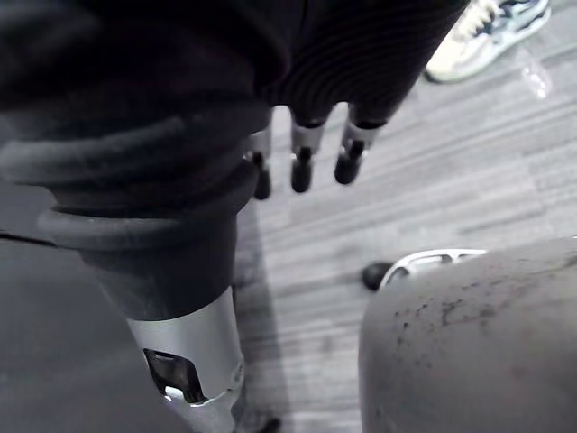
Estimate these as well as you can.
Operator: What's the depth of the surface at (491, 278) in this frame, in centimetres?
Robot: 9.3 cm.
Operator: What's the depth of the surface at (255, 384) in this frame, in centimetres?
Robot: 60.1 cm.
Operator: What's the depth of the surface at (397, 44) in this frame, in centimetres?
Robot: 6.3 cm.
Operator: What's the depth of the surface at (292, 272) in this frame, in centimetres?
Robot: 60.7 cm.
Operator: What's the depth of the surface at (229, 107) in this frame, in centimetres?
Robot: 4.7 cm.
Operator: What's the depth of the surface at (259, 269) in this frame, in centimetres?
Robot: 63.8 cm.
